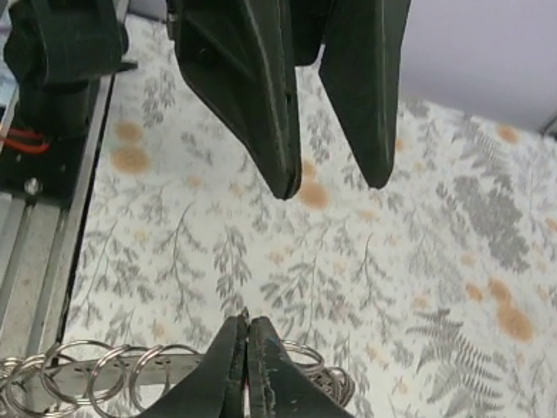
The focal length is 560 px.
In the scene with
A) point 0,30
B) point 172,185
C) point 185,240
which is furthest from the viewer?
point 0,30

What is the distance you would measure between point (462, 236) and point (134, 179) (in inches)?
15.43

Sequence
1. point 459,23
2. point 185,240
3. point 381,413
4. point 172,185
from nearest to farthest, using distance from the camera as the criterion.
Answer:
1. point 381,413
2. point 185,240
3. point 172,185
4. point 459,23

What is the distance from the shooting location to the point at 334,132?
2.360 ft

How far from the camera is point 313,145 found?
686mm

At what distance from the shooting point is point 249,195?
0.593 metres

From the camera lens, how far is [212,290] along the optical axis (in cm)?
49.9

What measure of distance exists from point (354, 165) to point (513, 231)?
228 mm

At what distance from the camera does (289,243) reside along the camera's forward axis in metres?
0.570

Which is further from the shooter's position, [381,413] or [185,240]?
[185,240]

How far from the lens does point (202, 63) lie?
221mm

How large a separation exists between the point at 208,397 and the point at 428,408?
0.465 meters

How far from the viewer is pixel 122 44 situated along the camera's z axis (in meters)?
0.479

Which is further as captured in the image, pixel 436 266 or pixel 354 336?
pixel 436 266

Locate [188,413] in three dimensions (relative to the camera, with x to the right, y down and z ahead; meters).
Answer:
(-0.014, 0.031, 0.081)

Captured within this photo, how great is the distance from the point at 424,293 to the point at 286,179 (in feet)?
1.490

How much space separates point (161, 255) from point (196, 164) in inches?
5.08

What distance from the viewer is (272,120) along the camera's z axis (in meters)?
0.179

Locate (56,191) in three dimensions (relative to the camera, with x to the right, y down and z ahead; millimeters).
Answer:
(-201, -16, 497)

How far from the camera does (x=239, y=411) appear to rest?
3.26 inches

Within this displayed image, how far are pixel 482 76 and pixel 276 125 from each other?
2.678 feet

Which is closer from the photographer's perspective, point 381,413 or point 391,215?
point 381,413

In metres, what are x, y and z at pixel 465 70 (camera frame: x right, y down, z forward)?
(0.289, -0.214, 0.898)
